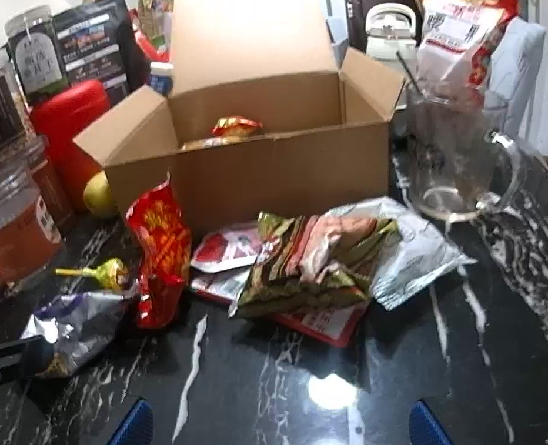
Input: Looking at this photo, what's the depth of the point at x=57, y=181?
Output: approx. 369 mm
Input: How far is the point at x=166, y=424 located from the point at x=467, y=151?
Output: approx. 277 mm
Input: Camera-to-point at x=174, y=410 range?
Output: approx. 179 mm
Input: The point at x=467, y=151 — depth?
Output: approx. 246 mm
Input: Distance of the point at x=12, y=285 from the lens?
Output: approx. 300 mm
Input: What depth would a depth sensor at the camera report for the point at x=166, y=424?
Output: approx. 172 mm
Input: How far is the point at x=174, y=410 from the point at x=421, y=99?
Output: approx. 266 mm
